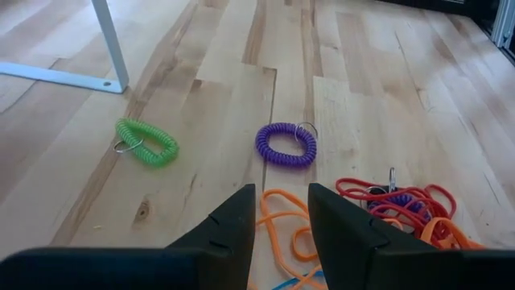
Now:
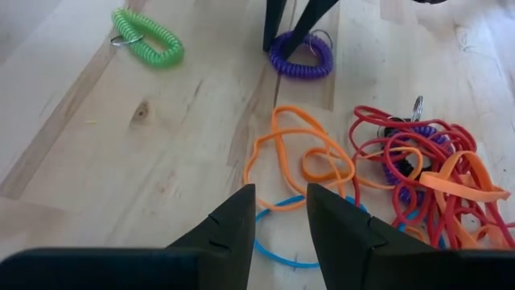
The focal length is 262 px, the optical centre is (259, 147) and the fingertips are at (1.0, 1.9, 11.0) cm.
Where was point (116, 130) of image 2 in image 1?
[120, 231]
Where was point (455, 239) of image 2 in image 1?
out of view
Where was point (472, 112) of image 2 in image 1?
[446, 168]
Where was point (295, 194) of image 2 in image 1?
[289, 276]
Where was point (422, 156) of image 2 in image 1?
[401, 225]
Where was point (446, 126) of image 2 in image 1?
[420, 192]
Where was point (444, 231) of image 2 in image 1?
out of view
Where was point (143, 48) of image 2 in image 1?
[143, 151]
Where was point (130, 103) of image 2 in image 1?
[132, 204]
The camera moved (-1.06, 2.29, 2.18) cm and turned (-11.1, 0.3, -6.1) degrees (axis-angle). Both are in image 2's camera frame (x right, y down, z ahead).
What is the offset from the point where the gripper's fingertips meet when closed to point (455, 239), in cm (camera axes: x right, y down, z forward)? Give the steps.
Match in image 1: out of view, so can't triangulate
Depth ≈ 15.1 cm
Right of the camera ≈ 11.5 cm
Down from the camera ≈ 5.4 cm
Offset = (right, down, depth) - fingertips = (11.5, 5.4, 15.1) - (1.0, 1.9, 11.0) = (10.5, 3.5, 4.1) cm
Would closing now pinch that exact spot? no
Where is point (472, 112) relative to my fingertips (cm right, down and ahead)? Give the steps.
Match in image 1: (446, 168)
Lens distortion: small
With the camera's turn undone = (446, 168) rotated by (11.1, -0.3, 6.1) degrees = (443, 137)
Shift in x = 443 - 472 = -29 px
Pixels from centre = 443 - 259 = 184 px
Depth = (focal length · move right - pixels from centre · move ahead) / shift = (262 · (-1.06) - 184 · 2.18) / (-29) = (-277.72 - 401.12) / (-29) = -678.84 / (-29) = 23.4 cm
Right of the camera ≈ 19.3 cm
Down from the camera ≈ -3.2 cm
Offset = (right, down, depth) - fingertips = (19.3, -3.2, 23.4) - (1.0, 1.9, 11.0) = (18.3, -5.1, 12.4) cm
Would closing now pinch that exact spot? no
